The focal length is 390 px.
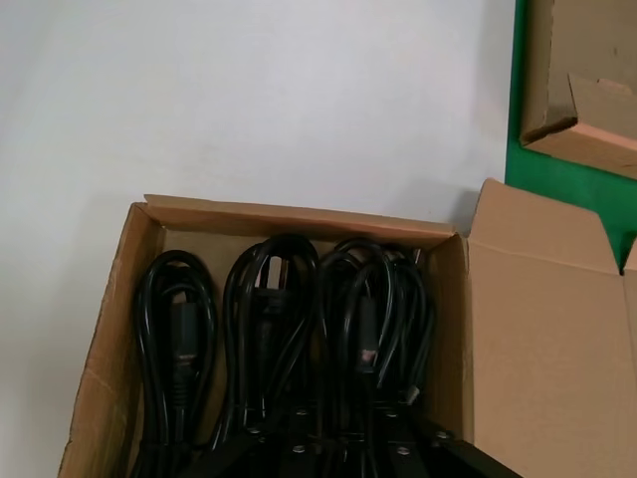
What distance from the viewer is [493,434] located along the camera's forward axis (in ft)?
0.709

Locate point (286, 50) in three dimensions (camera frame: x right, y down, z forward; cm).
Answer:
(-2.6, -14.2, 28.8)

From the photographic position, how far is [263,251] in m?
0.223

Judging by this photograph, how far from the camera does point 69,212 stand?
0.241 metres

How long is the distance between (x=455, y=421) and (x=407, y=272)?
0.087 meters

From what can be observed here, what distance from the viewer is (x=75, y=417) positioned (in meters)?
0.177

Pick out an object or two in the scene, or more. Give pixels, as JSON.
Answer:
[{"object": "cords", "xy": [288, 329]}]

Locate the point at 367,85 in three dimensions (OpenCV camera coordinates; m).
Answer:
(0.036, -0.118, 0.294)

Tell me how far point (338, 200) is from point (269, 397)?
13.5 cm

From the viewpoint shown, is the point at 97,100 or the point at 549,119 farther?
the point at 549,119

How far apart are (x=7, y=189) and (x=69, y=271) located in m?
0.064

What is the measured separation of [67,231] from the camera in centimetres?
23.8

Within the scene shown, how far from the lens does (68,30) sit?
0.262 metres

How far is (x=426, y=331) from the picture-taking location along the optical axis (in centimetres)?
23.0

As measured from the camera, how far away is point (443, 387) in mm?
228

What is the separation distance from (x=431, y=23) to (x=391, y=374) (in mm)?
276

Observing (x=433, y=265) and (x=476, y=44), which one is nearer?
(x=433, y=265)

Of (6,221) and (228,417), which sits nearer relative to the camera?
(228,417)
